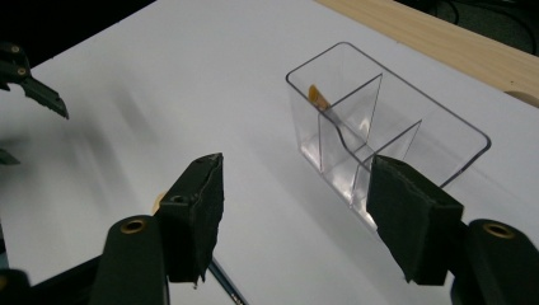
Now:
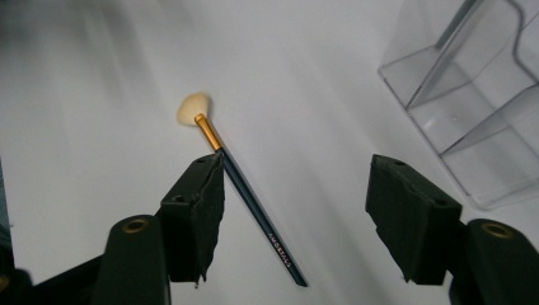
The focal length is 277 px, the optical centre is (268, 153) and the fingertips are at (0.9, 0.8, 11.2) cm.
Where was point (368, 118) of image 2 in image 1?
[295, 187]
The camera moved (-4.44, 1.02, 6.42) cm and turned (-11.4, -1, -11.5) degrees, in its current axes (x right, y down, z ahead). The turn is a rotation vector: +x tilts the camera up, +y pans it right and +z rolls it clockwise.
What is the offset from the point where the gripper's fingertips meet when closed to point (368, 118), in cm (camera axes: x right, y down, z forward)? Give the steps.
Same point in image 1: (295, 187)
Lens distortion: small
Corrected for the turn = (295, 187) rotated by (11.4, 1, 11.5) degrees = (298, 137)
Parallax in x = 298 − 368 = -70 px
Pixels from centre = 298 − 268 = 30 px
Depth = (focal length × move right − pixels from centre × move ahead) ÷ parallax = (277 × (-4.44) − 30 × 6.42) ÷ (-70) = (-1229.88 − 192.6) ÷ (-70) = -1422.48 ÷ (-70) = 20.3 cm
Right of the camera = (x − centre x) × depth ÷ focal length = (368 − 268) × 20.3 ÷ 277 = 7.3 cm
Down from the camera = (y − centre y) × depth ÷ focal length = (118 − 153) × 20.3 ÷ 277 = -2.6 cm
Offset = (right, down, depth) − fingertips = (7.3, -2.6, 20.3) − (0.9, 0.8, 11.2) = (6.4, -3.4, 9.1) cm
Between the fingers? no
